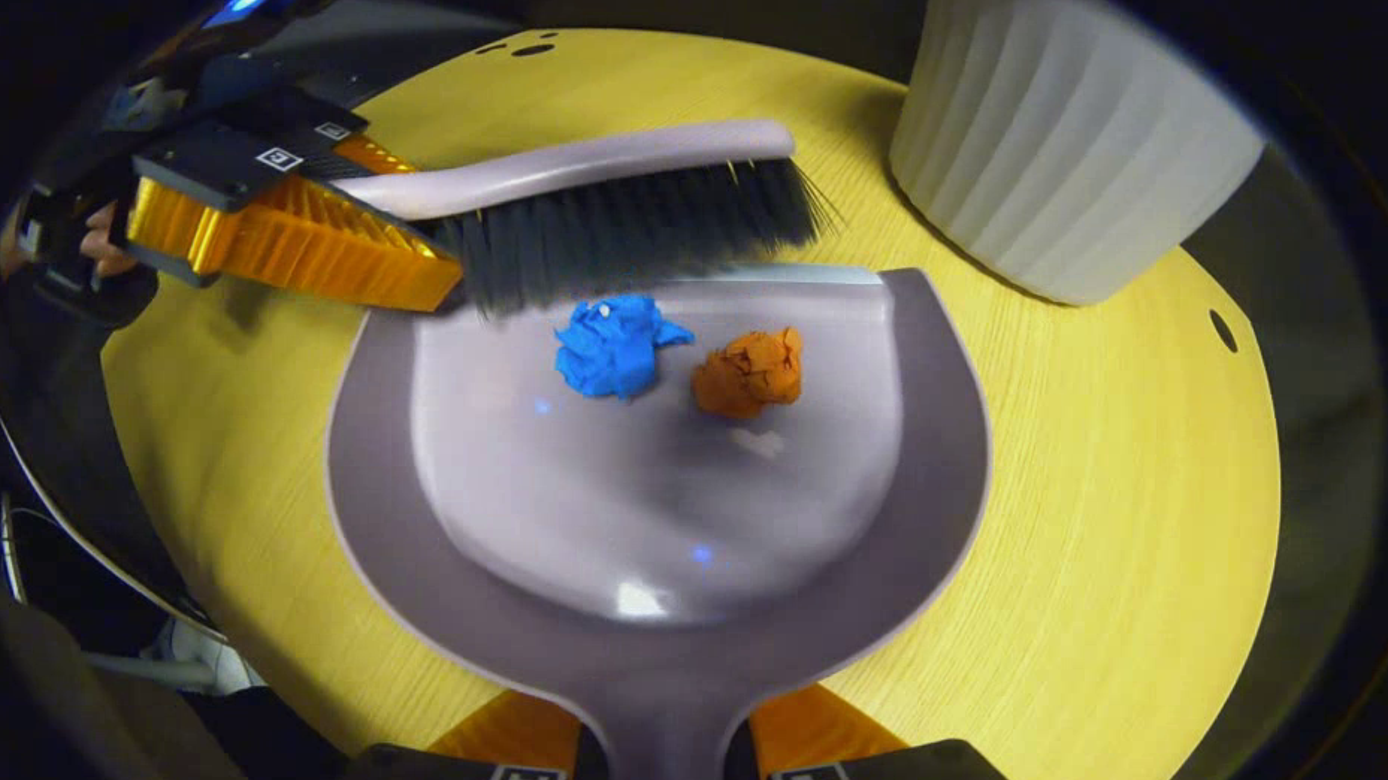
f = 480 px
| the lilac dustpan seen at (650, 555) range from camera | 0.153 metres |
